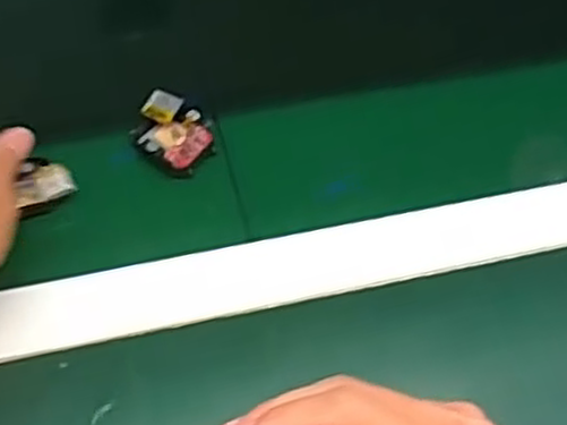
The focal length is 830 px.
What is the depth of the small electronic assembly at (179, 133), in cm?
51.6
